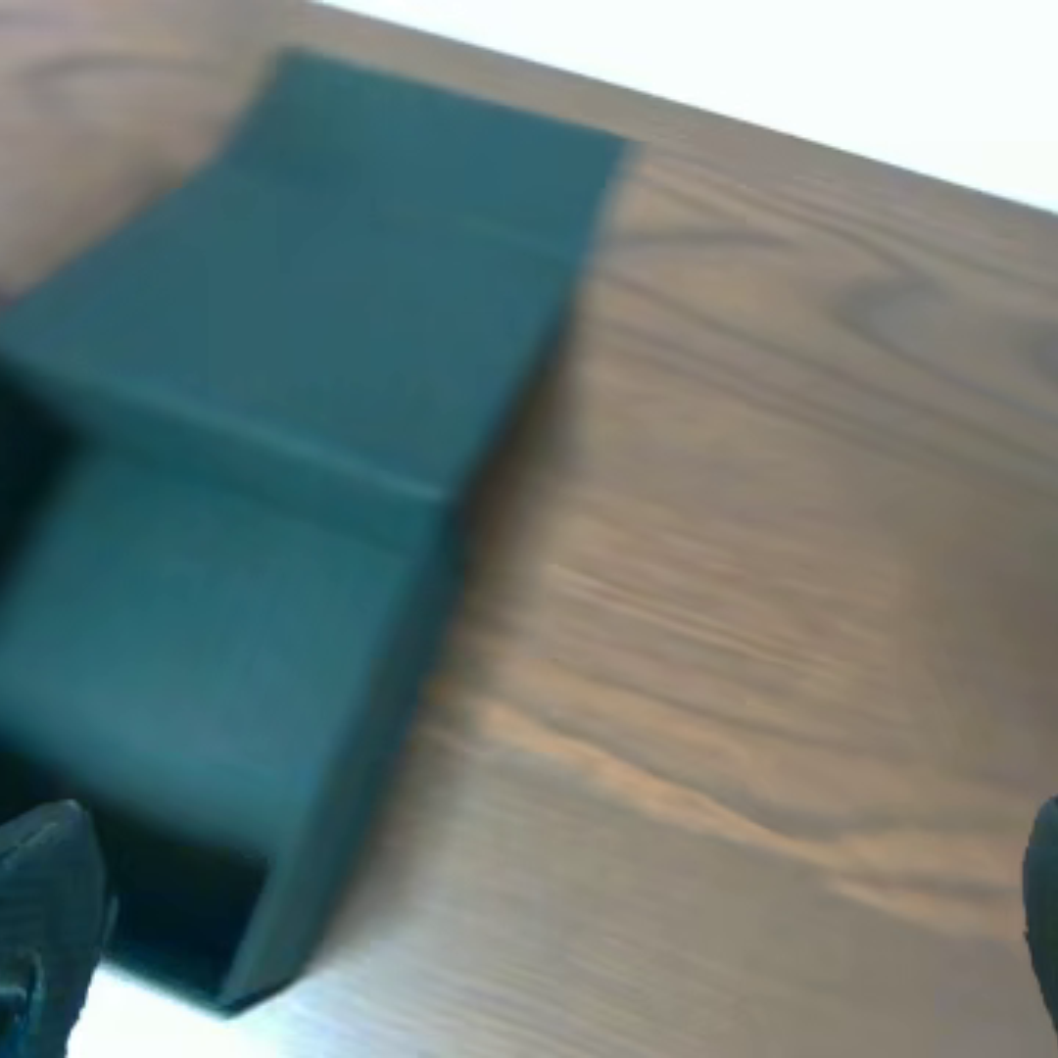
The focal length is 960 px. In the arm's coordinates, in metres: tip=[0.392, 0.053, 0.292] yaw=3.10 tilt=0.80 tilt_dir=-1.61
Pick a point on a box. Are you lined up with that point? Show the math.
Box: pixel (130, 618)
Where the gripper would land if lowered vertically: (556, 890)
Gap right in the image ≈ -0.184 m
Gap up in the image ≈ 0.108 m
Image right, in the arm's axes = (cos(yaw), sin(yaw)) = (cos(3.10), sin(3.10)) = (-0.999, 0.042)
Image up, in the arm's axes = (-sin(yaw), cos(yaw)) = (-0.042, -0.999)
Move = gap right × image right + gap up × image up = -0.184 × (-0.999, 0.042) + 0.108 × (-0.042, -0.999) = (0.179, -0.116) m
Target = tip + move = (0.392, 0.053) + (0.179, -0.116) = (0.571, -0.063) m
Length of the move = √(0.179² + (-0.116)²) = 0.213 m
Lined up (within 0.02 m)? 0.213 ≥ 0.02, so no
